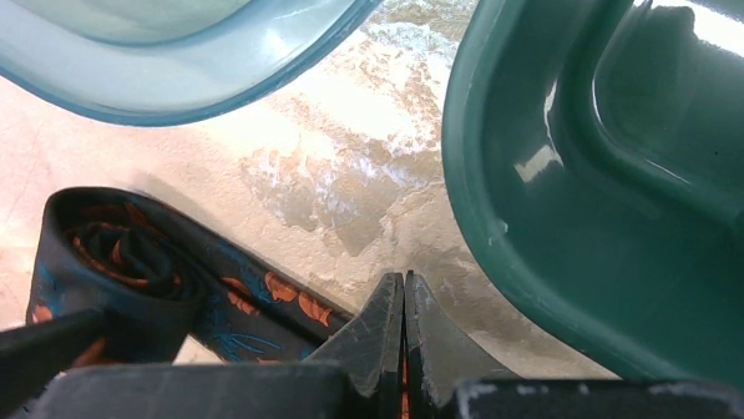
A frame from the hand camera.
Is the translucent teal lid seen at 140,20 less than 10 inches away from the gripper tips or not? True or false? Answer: true
